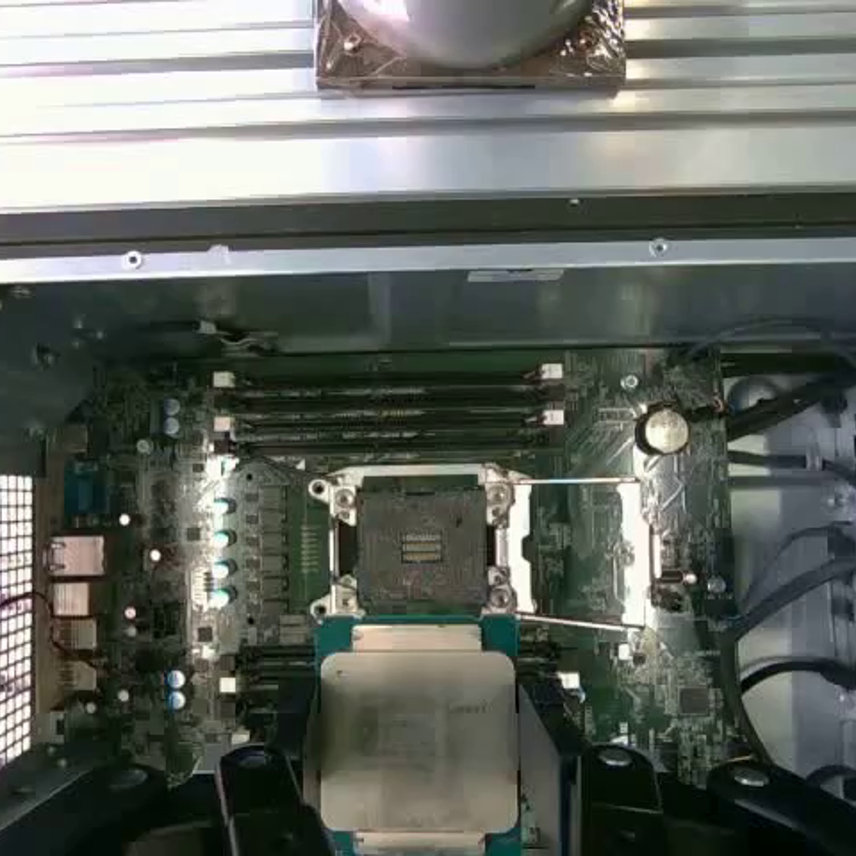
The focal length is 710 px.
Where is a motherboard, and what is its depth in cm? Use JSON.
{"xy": [254, 494], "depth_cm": 32.9}
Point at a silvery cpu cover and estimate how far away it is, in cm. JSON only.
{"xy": [375, 43], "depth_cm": 36.0}
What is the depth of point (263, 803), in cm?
9.6
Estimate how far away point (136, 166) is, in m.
0.369
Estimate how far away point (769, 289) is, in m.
0.237
